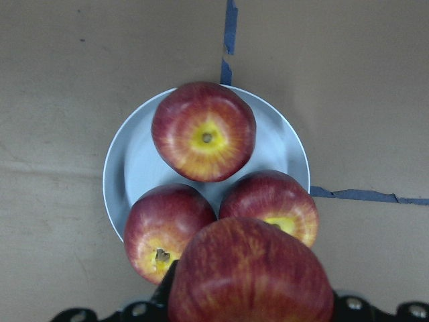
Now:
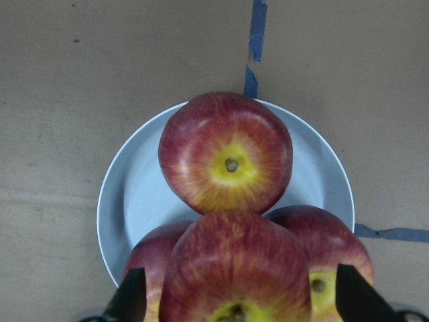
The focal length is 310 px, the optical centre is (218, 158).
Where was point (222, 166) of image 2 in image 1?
[200, 138]
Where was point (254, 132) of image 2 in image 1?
[223, 112]
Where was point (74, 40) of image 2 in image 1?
[80, 40]
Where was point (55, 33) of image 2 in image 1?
[64, 33]
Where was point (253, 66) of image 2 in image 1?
[227, 58]
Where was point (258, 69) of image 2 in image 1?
[231, 61]
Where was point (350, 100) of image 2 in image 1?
[307, 85]
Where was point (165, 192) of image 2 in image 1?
[158, 163]
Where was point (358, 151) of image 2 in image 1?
[314, 127]
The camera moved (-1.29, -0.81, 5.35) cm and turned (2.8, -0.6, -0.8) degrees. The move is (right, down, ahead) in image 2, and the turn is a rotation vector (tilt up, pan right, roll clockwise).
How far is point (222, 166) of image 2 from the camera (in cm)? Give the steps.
Match in image 1: (200, 138)
Lens distortion: small
Corrected for the turn = (200, 138) rotated by (-2.8, 0.6, 0.8) degrees = (203, 153)
Disparity in x = 203 - 222 = -19 px
Pixels from centre = 203 - 218 = -15 px
Depth = (focal length * move right - pixels from centre * move ahead) / disparity = (310 * (-1.29) - (-15) * 5.35) / (-19) = (-399.9 - (-80.25)) / (-19) = -319.65 / (-19) = 16.8 cm
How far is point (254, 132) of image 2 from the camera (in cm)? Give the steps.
Match in image 1: (223, 112)
Lens distortion: small
Corrected for the turn = (223, 112) rotated by (-2.8, 0.6, 0.8) degrees = (227, 127)
Disparity in x = 227 - 254 = -27 px
Pixels from centre = 227 - 218 = 9 px
Depth = (focal length * move right - pixels from centre * move ahead) / disparity = (310 * (-1.29) - 9 * 5.35) / (-27) = (-399.9 - 48.15) / (-27) = -448.05 / (-27) = 16.6 cm
